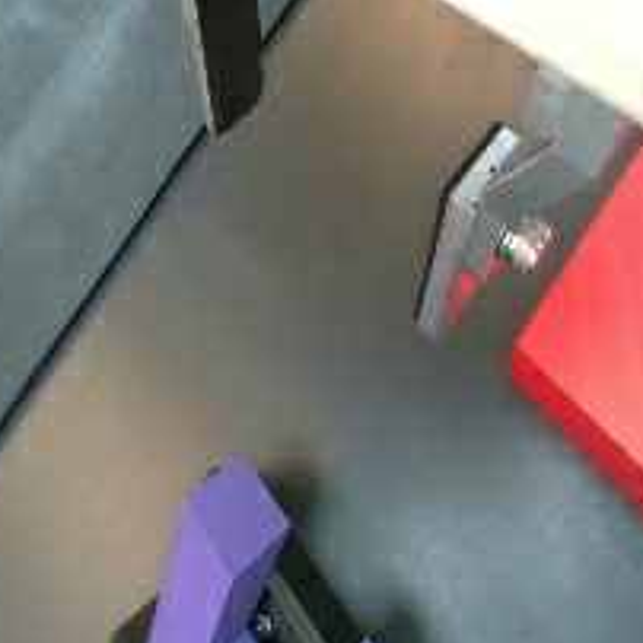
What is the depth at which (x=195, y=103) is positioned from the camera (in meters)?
0.318

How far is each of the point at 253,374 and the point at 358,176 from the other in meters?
0.106

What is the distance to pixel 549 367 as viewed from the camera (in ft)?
0.642

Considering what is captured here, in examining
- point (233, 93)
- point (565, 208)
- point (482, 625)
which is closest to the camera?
point (233, 93)

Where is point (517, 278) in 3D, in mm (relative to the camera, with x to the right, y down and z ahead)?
(100, -17, 257)

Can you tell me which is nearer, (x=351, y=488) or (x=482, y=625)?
(x=482, y=625)

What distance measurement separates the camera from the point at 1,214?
0.297m

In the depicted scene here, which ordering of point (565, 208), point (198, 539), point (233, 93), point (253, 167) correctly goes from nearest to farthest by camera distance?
point (233, 93)
point (198, 539)
point (565, 208)
point (253, 167)

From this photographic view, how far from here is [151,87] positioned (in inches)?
12.15

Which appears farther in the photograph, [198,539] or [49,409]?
[49,409]

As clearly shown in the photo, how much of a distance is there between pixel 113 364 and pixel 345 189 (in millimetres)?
169

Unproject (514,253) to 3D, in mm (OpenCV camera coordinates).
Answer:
(47, -13, 123)

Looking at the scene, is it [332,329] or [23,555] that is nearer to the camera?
[332,329]

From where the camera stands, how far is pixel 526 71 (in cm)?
27.6

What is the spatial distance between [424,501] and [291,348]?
9.4 cm

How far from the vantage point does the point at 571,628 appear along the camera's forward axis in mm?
223

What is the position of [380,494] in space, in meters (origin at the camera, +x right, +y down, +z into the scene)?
(0.030, 0.066, 0.255)

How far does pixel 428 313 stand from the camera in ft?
0.421

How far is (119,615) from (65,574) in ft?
0.142

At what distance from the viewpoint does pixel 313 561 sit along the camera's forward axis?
25.8 cm

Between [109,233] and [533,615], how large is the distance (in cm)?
28.7

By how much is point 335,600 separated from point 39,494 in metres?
0.198

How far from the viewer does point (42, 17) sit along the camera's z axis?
0.931ft
